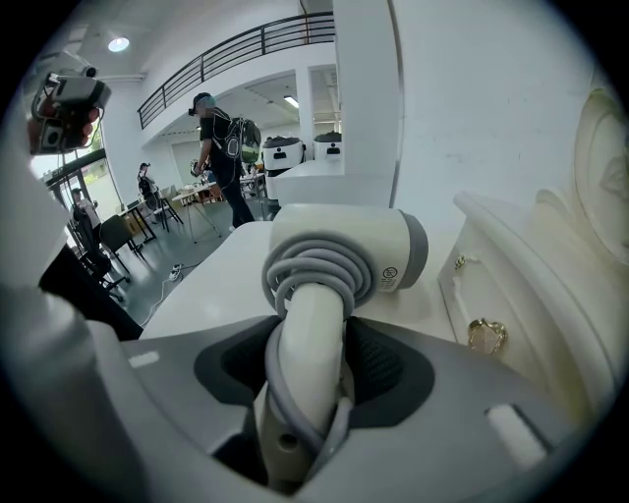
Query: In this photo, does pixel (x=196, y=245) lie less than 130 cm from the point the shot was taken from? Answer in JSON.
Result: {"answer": false}
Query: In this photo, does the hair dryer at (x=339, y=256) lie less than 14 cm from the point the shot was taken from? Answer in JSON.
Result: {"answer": true}
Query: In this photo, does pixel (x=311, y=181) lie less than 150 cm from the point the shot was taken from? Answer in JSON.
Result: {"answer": true}
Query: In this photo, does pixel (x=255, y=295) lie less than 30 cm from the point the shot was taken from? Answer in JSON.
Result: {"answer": true}
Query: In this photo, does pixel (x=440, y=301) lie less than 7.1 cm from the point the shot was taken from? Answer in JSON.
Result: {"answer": false}
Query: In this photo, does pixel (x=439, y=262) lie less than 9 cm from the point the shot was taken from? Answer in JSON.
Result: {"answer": false}
